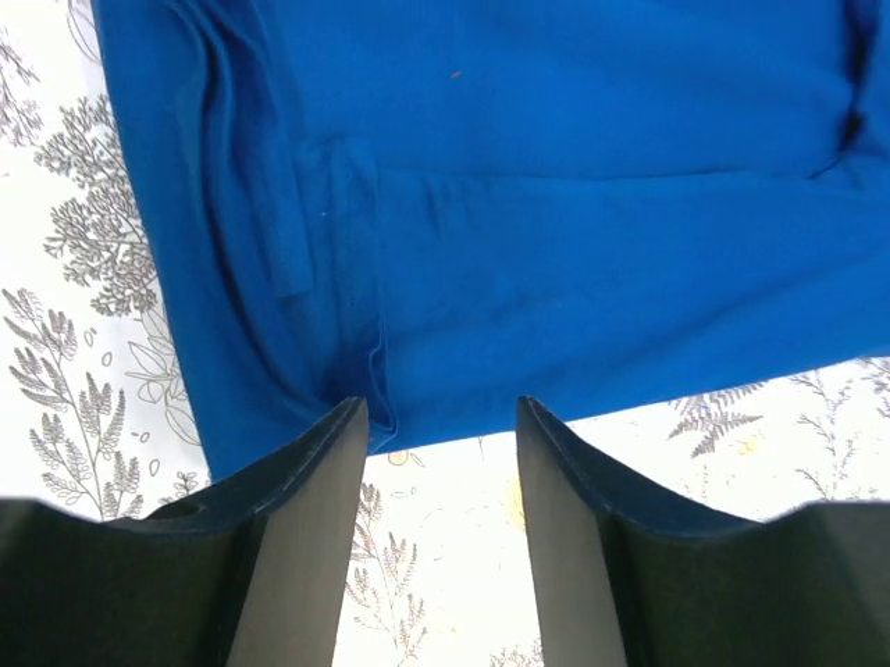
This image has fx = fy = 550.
Input: Tell me the along-axis distance from the gripper's tips to the blue fabric at <442, 209>. (in inches) A rough figure will do. Digits only.
Output: 4
